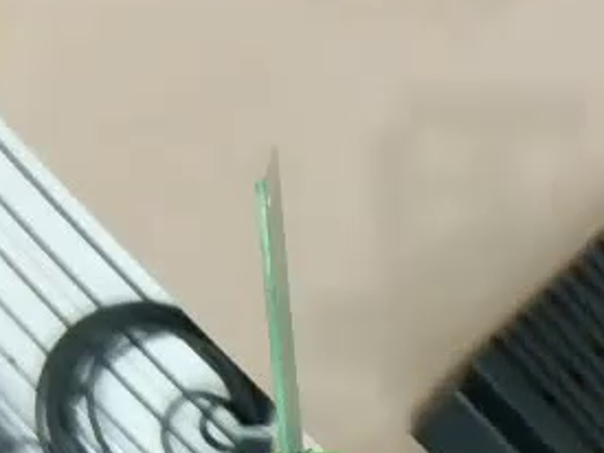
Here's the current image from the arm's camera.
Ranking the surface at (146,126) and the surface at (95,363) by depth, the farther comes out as the surface at (95,363).
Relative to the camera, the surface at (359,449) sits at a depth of 38.4 cm.
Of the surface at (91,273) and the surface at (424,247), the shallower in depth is the surface at (424,247).
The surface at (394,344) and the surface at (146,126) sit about 16.1 cm from each other.
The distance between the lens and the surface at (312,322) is 38.1 cm.
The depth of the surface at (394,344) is 37.5 cm.
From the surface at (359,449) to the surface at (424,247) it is 10.7 cm.
